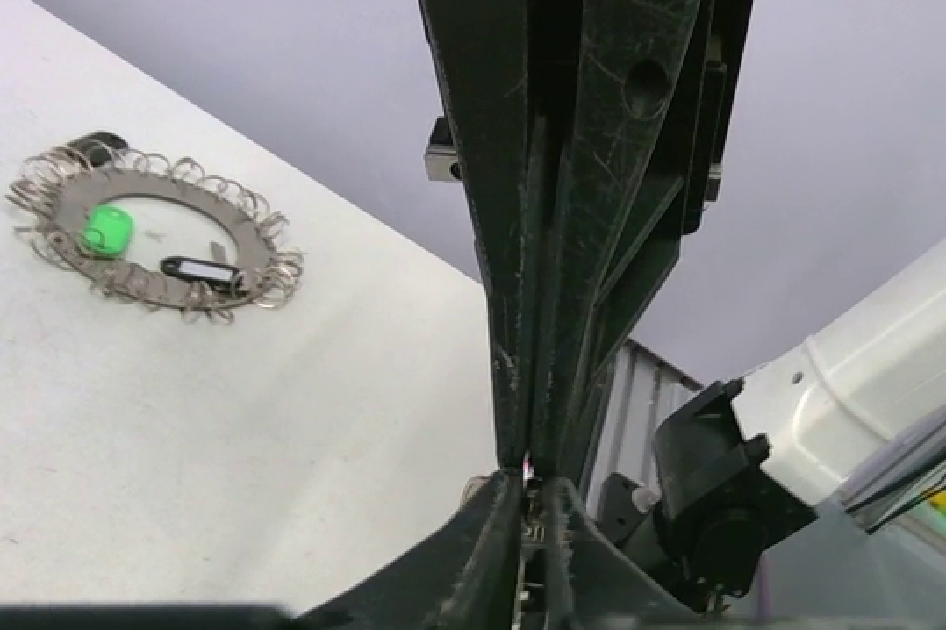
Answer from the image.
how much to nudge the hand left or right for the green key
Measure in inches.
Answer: 10.6 in to the left.
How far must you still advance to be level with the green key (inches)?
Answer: 10.4 in.
